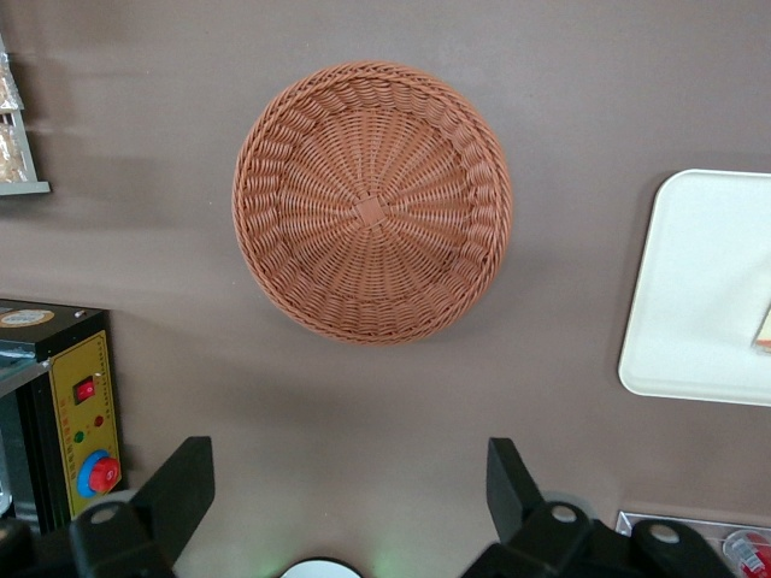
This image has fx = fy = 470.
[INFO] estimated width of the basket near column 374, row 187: 28.9 centimetres
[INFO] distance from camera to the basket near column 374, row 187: 52.1 centimetres
